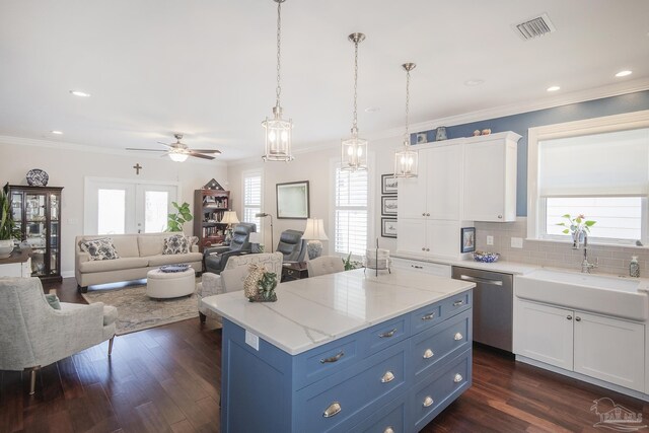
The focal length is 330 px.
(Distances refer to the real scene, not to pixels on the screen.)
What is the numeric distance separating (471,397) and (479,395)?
8 centimetres

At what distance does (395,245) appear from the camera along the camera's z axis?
5.02 meters

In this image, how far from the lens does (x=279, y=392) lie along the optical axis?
1512 millimetres

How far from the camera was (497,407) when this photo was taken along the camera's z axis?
2.58 m

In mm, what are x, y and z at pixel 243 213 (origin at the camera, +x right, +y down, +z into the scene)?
(-2047, -77, 8391)

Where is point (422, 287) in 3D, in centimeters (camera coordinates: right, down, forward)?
(75, 54, 253)

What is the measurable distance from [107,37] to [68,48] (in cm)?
46

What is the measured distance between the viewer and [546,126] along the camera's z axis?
11.8 feet

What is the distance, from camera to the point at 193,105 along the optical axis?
4.04 metres

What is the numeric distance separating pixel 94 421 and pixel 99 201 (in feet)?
19.8

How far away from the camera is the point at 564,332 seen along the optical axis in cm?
303

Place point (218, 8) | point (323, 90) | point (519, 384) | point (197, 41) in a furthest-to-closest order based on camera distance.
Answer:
point (323, 90) > point (519, 384) > point (197, 41) > point (218, 8)

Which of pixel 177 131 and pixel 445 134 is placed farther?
pixel 177 131

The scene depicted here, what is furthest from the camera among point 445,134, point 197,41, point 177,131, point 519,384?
point 177,131

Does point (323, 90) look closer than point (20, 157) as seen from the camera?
Yes

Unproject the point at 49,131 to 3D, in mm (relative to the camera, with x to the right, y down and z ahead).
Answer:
(-4592, -1421, 5512)

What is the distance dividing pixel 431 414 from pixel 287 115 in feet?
11.9

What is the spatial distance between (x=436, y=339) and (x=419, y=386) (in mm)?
335

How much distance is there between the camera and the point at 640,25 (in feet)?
7.18

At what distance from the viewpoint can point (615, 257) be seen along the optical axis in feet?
10.5

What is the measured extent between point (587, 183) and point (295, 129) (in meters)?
3.74

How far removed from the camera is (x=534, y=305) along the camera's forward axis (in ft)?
10.5

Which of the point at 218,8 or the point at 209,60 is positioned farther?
the point at 209,60
